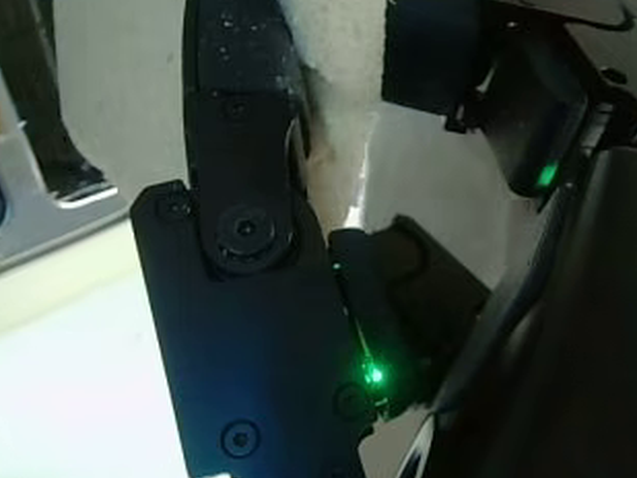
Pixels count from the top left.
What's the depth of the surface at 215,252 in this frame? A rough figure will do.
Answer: Its depth is about 8 cm.
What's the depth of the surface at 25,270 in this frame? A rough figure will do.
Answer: Its depth is about 20 cm.
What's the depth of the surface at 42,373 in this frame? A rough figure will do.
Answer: Its depth is about 38 cm.
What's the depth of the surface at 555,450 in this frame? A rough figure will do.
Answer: Its depth is about 5 cm.
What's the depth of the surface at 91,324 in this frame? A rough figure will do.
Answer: Its depth is about 41 cm.
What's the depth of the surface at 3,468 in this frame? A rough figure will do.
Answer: Its depth is about 37 cm.
